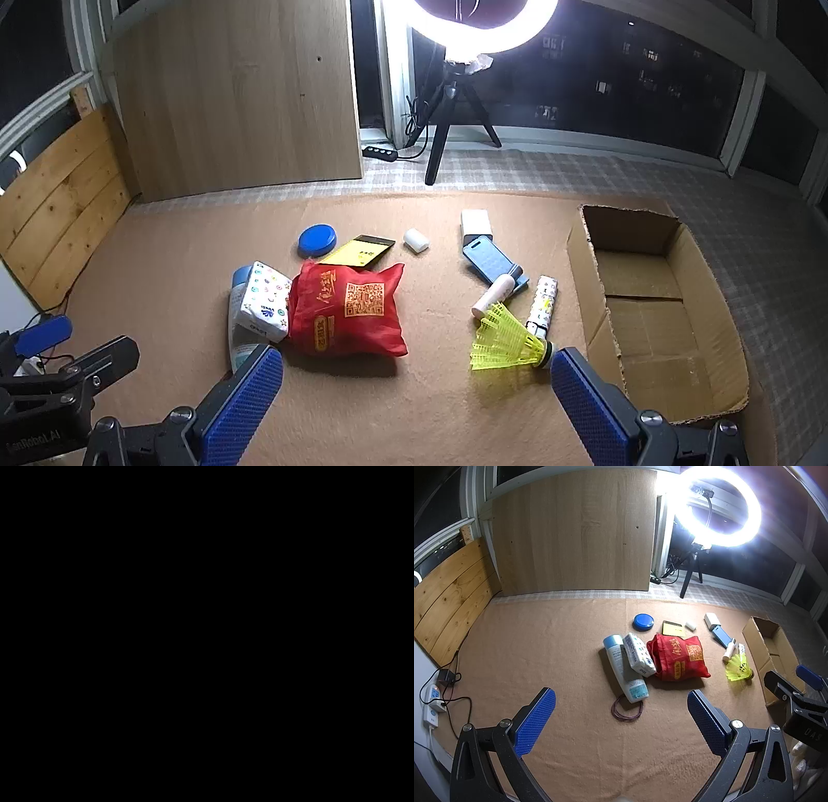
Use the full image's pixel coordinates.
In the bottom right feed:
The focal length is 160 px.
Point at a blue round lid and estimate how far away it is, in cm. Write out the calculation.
Pixel: (643, 622)
Endpoints: (632, 622), (653, 622)
Size in the image = 653 - 632 = 21 px
Physical size ≈ 5.7 cm
Depth = focal length * physical size / size in the image = 160 * 5.7 / 21 = 43.4 cm
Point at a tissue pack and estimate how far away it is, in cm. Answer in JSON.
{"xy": [637, 656], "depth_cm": 28.2}
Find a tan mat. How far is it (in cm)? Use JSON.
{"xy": [543, 647], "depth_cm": 36.5}
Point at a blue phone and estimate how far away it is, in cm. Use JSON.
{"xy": [722, 636], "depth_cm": 38.9}
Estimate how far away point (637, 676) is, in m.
0.299
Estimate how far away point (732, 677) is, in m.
0.316
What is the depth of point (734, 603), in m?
0.543
